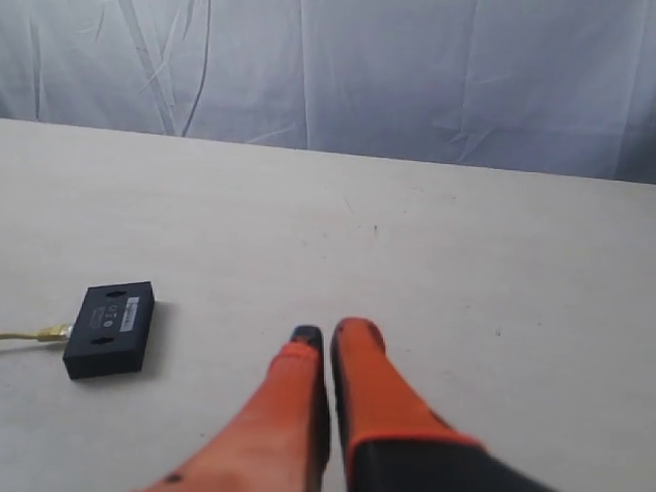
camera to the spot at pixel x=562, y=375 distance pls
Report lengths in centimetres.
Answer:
41.5cm
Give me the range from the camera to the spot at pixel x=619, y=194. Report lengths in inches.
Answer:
26.3in
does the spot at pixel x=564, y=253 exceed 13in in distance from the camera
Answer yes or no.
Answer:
yes
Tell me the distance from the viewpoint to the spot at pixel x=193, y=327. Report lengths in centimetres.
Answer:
43.5cm
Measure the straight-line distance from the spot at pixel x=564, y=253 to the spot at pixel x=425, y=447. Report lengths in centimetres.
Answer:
54.0cm
